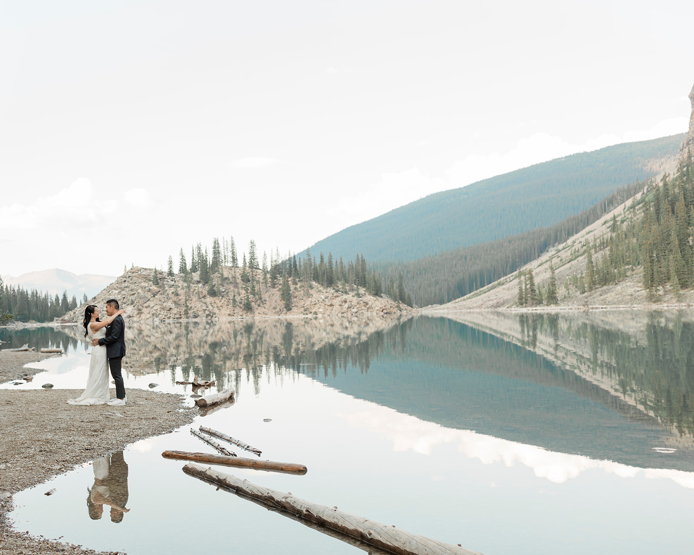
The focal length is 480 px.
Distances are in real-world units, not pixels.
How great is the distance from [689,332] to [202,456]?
1974 inches

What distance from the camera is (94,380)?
20.9 m

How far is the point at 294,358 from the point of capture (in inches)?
1706

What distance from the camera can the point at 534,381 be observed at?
2736 cm

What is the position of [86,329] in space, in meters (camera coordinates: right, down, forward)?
(-11.01, 2.21, 20.42)

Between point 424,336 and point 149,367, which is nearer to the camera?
point 149,367

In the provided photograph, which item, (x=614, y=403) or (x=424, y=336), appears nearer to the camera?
(x=614, y=403)

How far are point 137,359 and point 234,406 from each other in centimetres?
2732

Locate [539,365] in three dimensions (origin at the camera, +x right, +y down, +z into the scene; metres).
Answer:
(13.17, 6.02, 33.03)

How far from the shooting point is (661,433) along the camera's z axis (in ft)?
53.3

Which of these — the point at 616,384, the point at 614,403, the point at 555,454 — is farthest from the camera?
the point at 616,384

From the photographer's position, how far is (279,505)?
1075 cm

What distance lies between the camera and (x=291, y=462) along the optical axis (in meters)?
14.1

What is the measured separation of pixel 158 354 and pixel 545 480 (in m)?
46.9

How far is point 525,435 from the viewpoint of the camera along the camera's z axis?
16875 mm

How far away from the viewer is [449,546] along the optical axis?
7.92 meters

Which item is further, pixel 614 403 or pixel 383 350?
pixel 383 350

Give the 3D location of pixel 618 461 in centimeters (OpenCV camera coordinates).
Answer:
(776, 526, 1378)

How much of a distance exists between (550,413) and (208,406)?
15.1 metres

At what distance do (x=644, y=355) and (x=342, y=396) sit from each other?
2256 cm

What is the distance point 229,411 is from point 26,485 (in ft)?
34.2

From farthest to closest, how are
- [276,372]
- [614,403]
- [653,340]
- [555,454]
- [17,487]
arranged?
[653,340] → [276,372] → [614,403] → [555,454] → [17,487]

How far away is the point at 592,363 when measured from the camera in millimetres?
32031
